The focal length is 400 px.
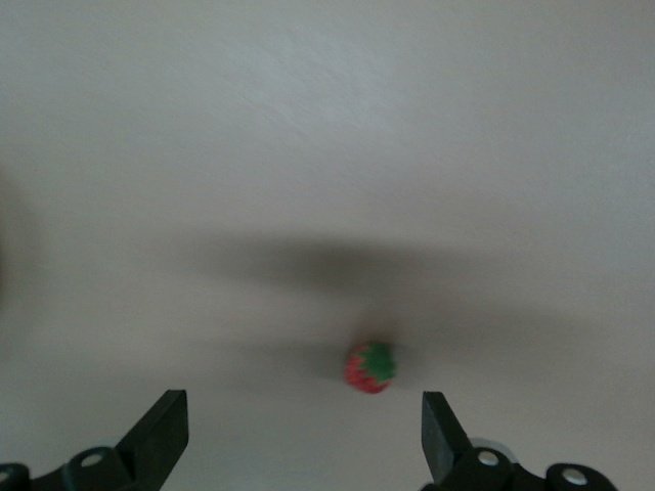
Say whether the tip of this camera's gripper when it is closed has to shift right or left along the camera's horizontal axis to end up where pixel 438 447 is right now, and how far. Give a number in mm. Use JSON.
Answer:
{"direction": "right", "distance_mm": 45}

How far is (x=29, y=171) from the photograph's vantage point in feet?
0.839

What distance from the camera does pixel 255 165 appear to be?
256mm

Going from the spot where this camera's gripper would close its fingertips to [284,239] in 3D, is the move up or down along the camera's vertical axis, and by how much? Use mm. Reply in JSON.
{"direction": "up", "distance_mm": 69}

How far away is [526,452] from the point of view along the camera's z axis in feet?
0.978

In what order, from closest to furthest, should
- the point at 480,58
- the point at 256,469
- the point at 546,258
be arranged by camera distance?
the point at 480,58 → the point at 546,258 → the point at 256,469

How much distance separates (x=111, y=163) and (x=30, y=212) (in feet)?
0.214

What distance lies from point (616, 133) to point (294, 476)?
1.081ft

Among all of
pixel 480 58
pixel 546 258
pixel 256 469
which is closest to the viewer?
pixel 480 58

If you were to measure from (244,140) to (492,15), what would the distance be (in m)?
0.171

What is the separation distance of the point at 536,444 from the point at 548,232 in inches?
6.37

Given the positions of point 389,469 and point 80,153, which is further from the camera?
point 389,469

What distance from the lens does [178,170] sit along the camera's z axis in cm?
25.6

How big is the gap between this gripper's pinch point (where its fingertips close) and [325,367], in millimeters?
121

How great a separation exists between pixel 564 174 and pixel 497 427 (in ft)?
0.615

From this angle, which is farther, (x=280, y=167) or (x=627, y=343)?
(x=627, y=343)

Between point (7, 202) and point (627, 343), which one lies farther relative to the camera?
point (627, 343)

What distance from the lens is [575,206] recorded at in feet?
0.862

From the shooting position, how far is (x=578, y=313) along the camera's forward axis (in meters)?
0.277

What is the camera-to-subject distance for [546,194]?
26.1 cm

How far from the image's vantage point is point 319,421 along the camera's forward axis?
0.292 m

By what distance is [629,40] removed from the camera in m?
0.243

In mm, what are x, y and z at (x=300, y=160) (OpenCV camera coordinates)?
(-20, -58, 256)

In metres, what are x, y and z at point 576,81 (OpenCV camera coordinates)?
(0.155, -0.106, 0.247)

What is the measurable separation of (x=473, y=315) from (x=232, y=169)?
0.192 m

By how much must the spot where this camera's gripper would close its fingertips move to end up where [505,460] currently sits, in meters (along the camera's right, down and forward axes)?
(0.056, -0.007, -0.062)

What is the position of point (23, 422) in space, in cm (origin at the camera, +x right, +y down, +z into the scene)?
(-22.6, 12.7, 29.0)
